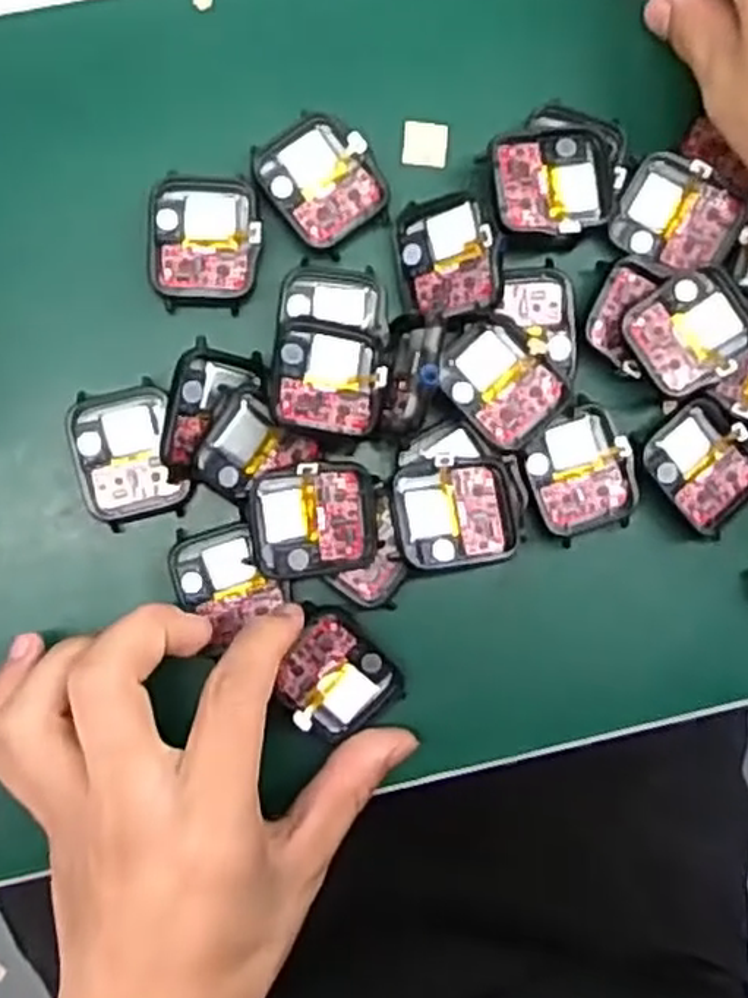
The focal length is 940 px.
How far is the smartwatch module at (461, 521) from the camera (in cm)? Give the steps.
Endpoints: (391, 512), (517, 512)
Actual span ≈ 4.3 cm
Span in pixels = 517 − 391 = 126 px
Distance = focal length × actual span ÷ span in pixels = 940 × 4.3 ÷ 126 = 32.1 cm
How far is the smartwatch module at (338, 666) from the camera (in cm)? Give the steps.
Endpoints: (303, 605), (393, 700)
Actual span ≈ 4.6 cm
Span in pixels = √((393 − 303)² + (700 − 605)²) = 131 px
Distance = focal length × actual span ÷ span in pixels = 940 × 4.6 ÷ 131 = 33.0 cm
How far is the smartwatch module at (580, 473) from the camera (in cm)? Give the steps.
Endpoints: (570, 407), (611, 525)
Actual span ≈ 4.4 cm
Span in pixels = √((611 − 570)² + (525 − 407)²) = 125 px
Distance = focal length × actual span ÷ span in pixels = 940 × 4.4 ÷ 125 = 33.1 cm
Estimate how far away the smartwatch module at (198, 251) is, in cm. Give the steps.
Endpoints: (204, 177), (204, 304)
Actual span ≈ 4.5 cm
Span in pixels = 304 − 177 = 127 px
Distance = focal length × actual span ÷ span in pixels = 940 × 4.5 ÷ 127 = 33.3 cm
